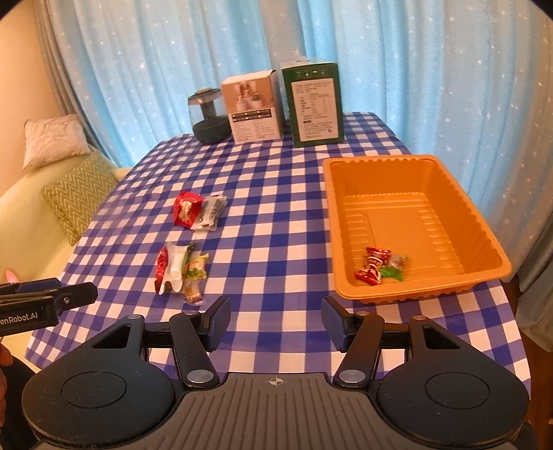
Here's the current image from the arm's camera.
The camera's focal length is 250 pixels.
Input: Judging from the image, how far is point <104, 255> from point <148, 314>?
a) 215 millimetres
b) 430 millimetres
c) 107 millimetres
Output: a)
Input: hey which is further back, point <239, 62> or point <104, 227>
a) point <104, 227>
b) point <239, 62>
Output: b)
Input: Say the depth of point <380, 38>.
a) 572 millimetres
b) 980 millimetres
Output: a)
Input: Does point <254, 306> lie farther from the camera than point <385, 32>?
a) Yes
b) No
Output: b)
